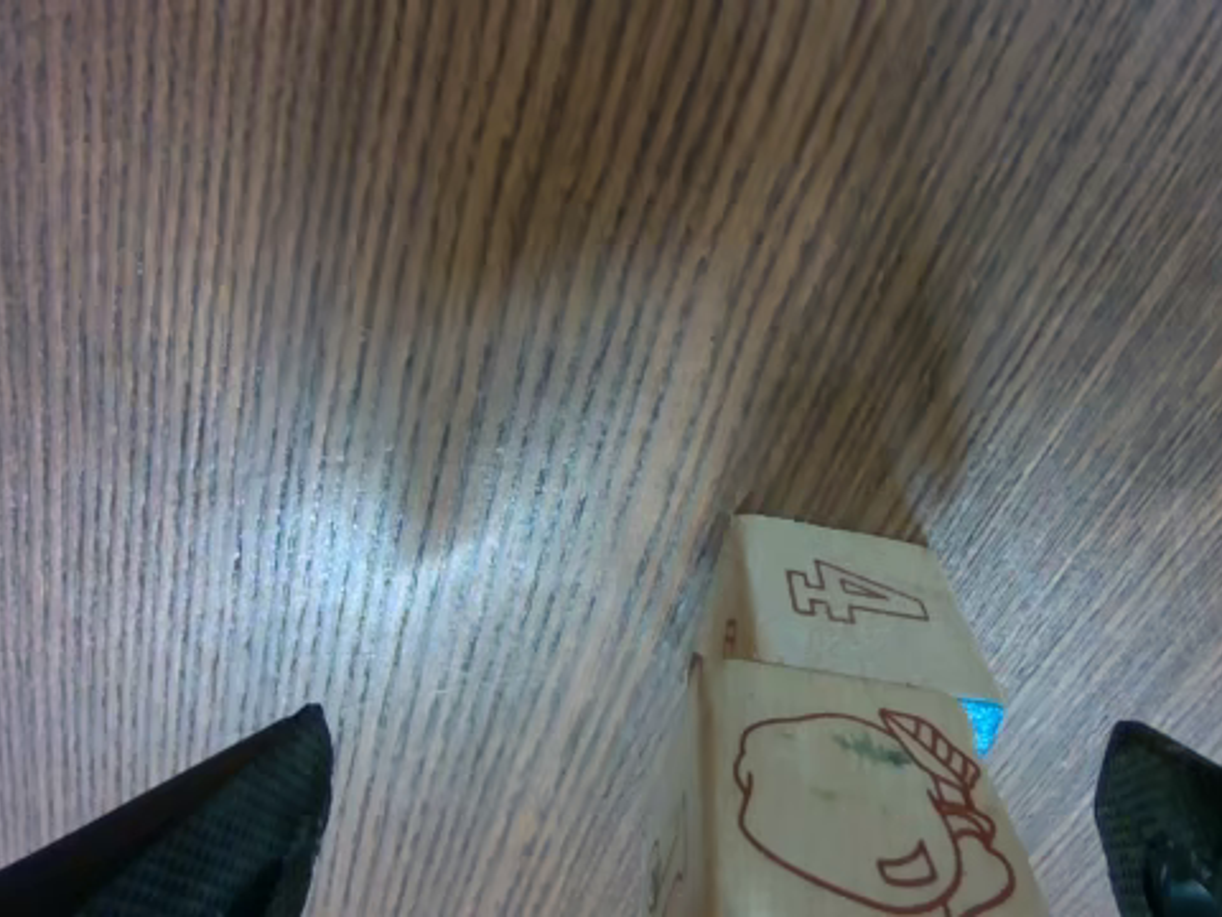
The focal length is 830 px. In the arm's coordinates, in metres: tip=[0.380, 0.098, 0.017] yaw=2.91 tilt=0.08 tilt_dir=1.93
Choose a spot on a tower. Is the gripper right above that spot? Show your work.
Tower: pixel (841, 739)
Spot straight below the gripper: (706, 613)
Offset right in the picture ≈ 0.012 m
Offset up in the picture ≈ 0.015 m (as if seen from straight overhead; perspective puts the point's pixel below the landing spot)
Picture right, in the arm's axes = (cos(yaw), sin(yaw)) = (cos(2.91), sin(2.91)) = (-0.973, 0.230)
Picture up, in the arm's axes = (-sin(yaw), cos(yaw)) = (-0.230, -0.973)
Move = offset right × picture right + offset up × picture up = 0.012 × (-0.973, 0.230) + 0.015 × (-0.230, -0.973) = (-0.015, -0.012) m
Goal = tip + move = (0.380, 0.098) + (-0.015, -0.012) = (0.365, 0.086) m
Distance to move = √((-0.015)² + (-0.012)²) = 0.019 m
Lined up (within 0.02 m)? 0.019 < 0.02, so yes
